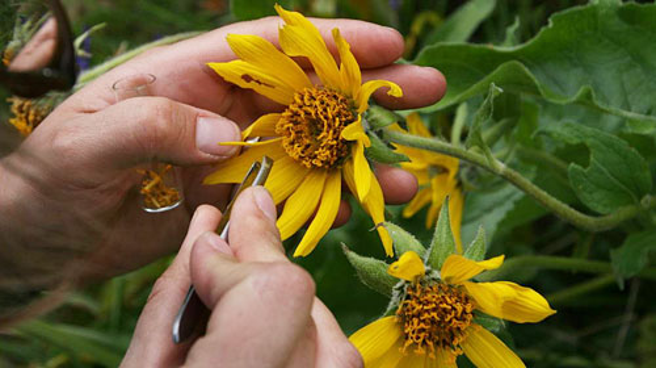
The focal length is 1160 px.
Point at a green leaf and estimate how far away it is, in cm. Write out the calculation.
Position in the image: (605, 168)
Edges: (560, 124), (638, 203)
Apparent span = √((638 − 560)² + (203 − 124)²) = 111 px
True span ≈ 5.2 cm
Distance from the camera = focal length × true span / apparent span = 1160 × 5.2 / 111 = 54.3 cm
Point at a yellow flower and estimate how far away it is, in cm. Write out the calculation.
Position in the image: (307, 126)
Edges: (276, 5), (328, 229)
Apparent span = √((328 − 276)² + (229 − 5)²) = 230 px
True span ≈ 10.0 cm
Distance from the camera = focal length × true span / apparent span = 1160 × 10.0 / 230 = 50.4 cm
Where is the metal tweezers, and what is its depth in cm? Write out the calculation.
Position in the image: (192, 297)
Edges: (176, 343), (264, 157)
Apparent span = √((264 − 176)² + (343 − 157)²) = 206 px
True span ≈ 7.7 cm
Distance from the camera = focal length × true span / apparent span = 1160 × 7.7 / 206 = 43.4 cm
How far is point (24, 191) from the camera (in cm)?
43.8
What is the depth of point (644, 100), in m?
0.568
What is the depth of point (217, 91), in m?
0.567
